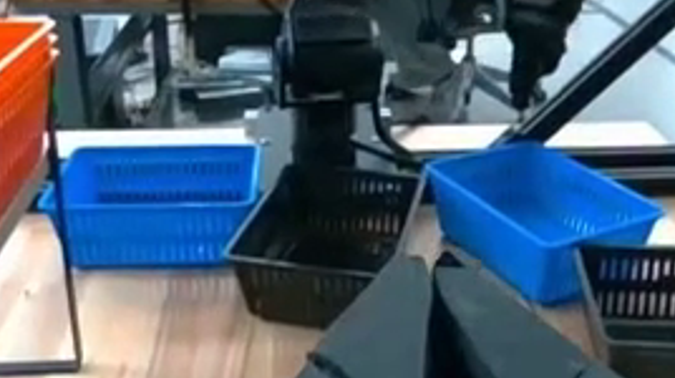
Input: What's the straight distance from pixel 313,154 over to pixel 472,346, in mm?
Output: 609mm.
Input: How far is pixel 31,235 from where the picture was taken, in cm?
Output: 65.7cm.
